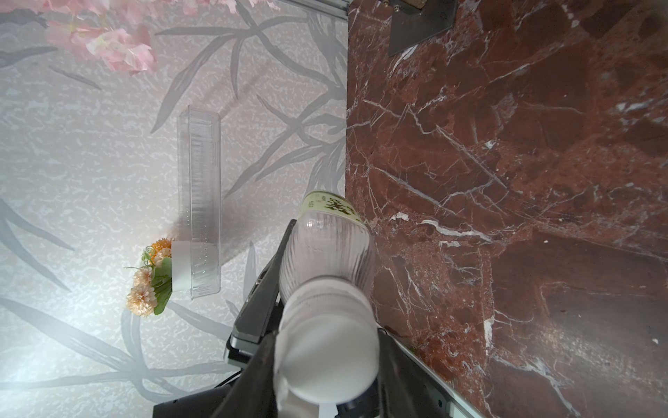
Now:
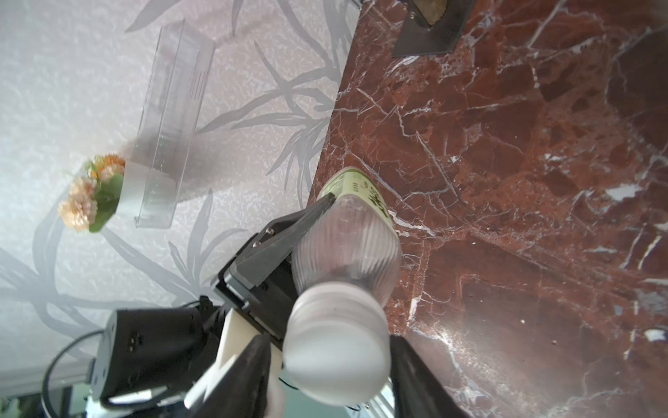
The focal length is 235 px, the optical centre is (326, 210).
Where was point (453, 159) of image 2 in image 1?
[489, 144]
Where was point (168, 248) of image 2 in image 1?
[226, 306]
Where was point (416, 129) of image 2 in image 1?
[436, 123]
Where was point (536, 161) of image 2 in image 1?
[605, 118]
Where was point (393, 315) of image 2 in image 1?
[466, 342]
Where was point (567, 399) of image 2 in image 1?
out of view
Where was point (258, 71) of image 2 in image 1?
[267, 120]
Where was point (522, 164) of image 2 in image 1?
[585, 127]
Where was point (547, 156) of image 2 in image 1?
[621, 106]
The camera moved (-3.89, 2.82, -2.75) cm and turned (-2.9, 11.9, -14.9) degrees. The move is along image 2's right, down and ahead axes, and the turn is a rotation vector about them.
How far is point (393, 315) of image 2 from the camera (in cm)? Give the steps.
Same point in image 1: (466, 342)
Lens distortion: small, but non-square pixels can throw off triangulation
Depth by eye: about 41.0 cm
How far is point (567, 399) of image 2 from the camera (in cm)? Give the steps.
Same point in image 1: out of view, so can't triangulate
Depth by eye: about 24.0 cm
